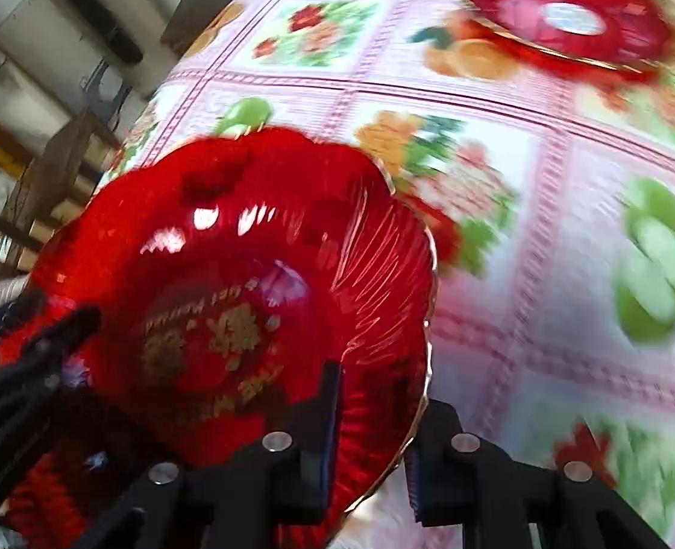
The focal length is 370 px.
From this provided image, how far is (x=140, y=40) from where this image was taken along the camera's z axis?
4.350 feet

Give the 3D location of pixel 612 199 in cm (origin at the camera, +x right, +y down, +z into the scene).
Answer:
(12.8, -3.6, 13.6)

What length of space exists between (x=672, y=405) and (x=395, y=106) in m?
0.203

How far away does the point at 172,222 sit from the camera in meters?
0.176

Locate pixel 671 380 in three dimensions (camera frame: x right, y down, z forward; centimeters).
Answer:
(13.8, 4.4, 10.3)

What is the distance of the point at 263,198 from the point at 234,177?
0.019 m

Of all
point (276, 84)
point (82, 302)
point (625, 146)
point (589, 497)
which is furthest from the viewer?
point (276, 84)

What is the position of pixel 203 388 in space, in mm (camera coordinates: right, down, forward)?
(-62, 52, 157)

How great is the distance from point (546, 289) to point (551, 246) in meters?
0.020

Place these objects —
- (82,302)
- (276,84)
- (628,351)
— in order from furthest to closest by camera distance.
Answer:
(276,84), (82,302), (628,351)

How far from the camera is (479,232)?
151 mm

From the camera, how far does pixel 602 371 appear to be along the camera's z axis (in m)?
0.116

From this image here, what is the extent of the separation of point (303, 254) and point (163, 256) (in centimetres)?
7.9

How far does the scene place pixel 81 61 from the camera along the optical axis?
1367 millimetres

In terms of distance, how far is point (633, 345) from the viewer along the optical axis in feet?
0.374

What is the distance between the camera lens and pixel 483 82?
178mm

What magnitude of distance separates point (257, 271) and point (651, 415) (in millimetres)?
184

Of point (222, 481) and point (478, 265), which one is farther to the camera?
point (478, 265)

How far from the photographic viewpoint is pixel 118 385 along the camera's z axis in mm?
160

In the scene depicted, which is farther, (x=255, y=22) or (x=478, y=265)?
(x=255, y=22)

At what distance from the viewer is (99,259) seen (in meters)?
0.173

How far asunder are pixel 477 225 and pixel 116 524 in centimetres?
16.2

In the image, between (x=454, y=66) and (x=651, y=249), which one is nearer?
(x=651, y=249)
